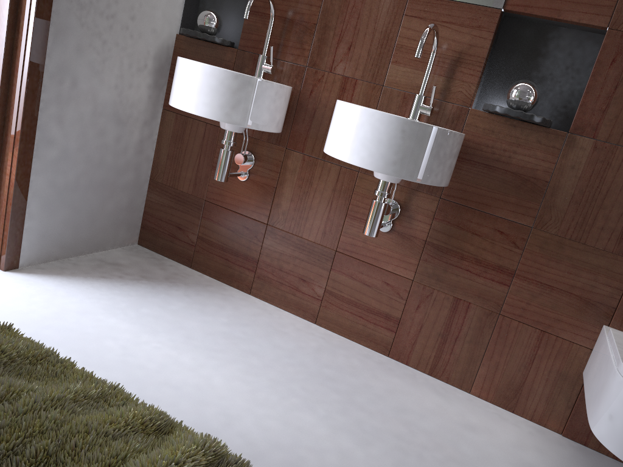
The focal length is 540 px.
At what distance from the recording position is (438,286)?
1928 mm

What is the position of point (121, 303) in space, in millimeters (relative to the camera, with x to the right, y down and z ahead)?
(-671, 248, 1903)

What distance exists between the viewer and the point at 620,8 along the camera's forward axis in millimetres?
1594

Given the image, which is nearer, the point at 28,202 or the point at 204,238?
the point at 28,202

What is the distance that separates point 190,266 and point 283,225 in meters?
0.51

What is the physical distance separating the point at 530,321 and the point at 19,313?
1.65m

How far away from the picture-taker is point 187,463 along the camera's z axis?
51 cm

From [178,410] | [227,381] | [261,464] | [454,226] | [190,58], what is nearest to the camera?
[261,464]

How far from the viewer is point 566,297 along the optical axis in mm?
1755

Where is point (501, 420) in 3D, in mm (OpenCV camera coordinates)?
(635, 627, 1808)

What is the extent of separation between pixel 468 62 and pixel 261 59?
0.76 m

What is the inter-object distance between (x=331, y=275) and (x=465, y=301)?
20.3 inches

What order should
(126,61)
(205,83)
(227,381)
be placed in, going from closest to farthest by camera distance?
(227,381), (205,83), (126,61)

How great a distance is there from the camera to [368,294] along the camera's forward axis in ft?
6.71

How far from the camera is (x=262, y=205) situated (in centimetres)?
219

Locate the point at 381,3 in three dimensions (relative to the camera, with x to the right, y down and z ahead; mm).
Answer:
(246, -806, 1889)

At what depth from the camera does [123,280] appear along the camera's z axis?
82.5 inches

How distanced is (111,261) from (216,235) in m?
0.44

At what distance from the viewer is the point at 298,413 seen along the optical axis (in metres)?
1.54

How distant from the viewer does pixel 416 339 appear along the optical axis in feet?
6.52

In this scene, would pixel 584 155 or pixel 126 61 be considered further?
pixel 126 61

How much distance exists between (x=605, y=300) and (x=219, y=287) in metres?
1.43

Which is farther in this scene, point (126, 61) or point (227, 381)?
point (126, 61)
